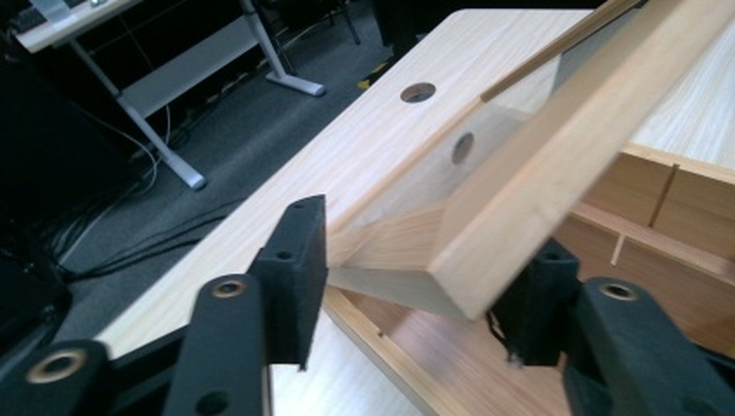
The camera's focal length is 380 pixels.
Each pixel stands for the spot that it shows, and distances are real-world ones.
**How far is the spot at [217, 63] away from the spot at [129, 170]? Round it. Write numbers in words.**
sixty-nine centimetres

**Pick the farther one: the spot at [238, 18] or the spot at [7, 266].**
the spot at [238, 18]

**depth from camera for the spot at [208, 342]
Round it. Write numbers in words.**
six centimetres

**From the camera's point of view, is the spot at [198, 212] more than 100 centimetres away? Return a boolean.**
true

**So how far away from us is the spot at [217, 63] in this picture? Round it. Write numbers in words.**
one hundred ninety centimetres

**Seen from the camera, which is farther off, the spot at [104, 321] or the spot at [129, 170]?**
the spot at [129, 170]

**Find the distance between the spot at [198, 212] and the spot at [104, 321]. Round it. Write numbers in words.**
fifty centimetres

